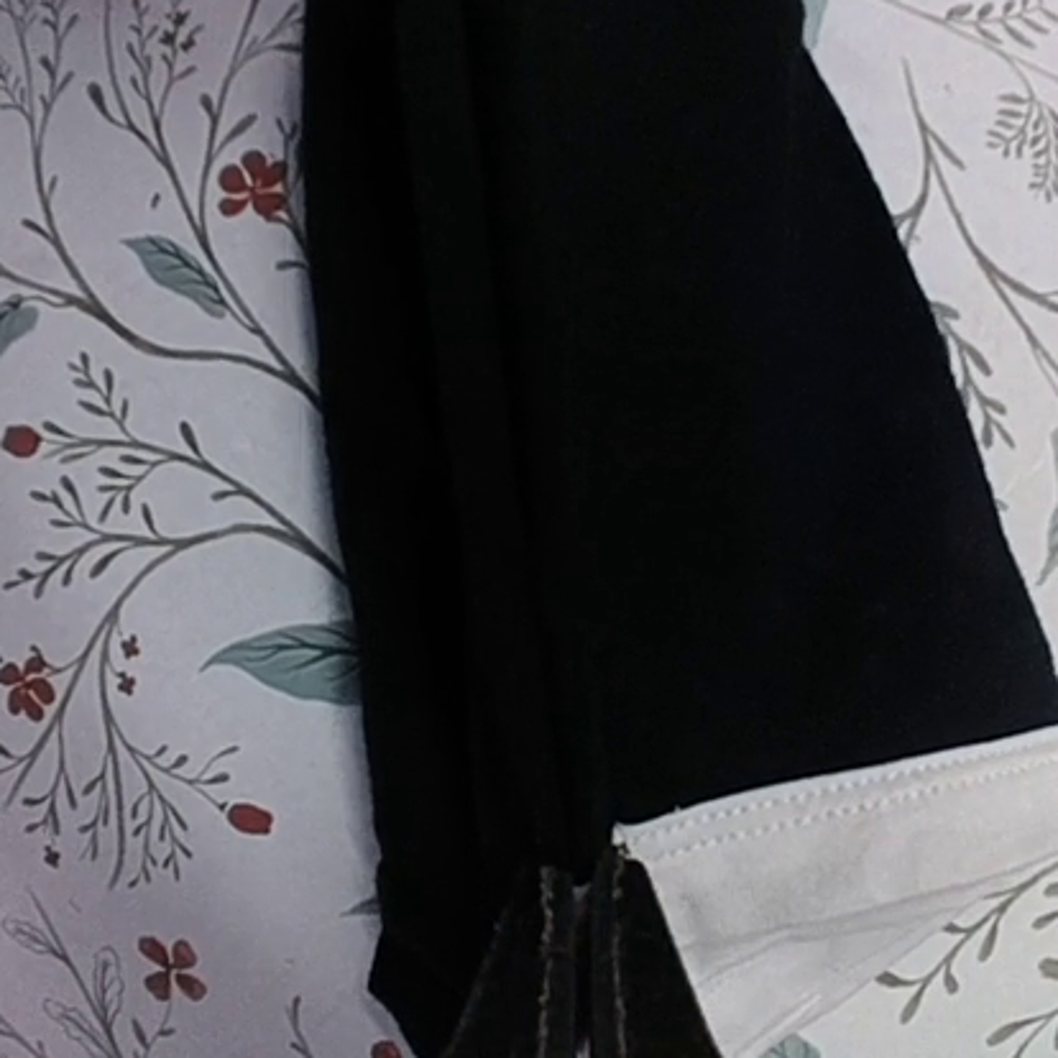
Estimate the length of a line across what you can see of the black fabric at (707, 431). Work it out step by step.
Real size ≈ 10.8 cm
Edges: (331, 464), (960, 409)
Apparent size = √((960 - 331)² + (464 - 409)²) = 631 px
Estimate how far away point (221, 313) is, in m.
0.148
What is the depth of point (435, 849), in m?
0.126
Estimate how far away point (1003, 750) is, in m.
0.126
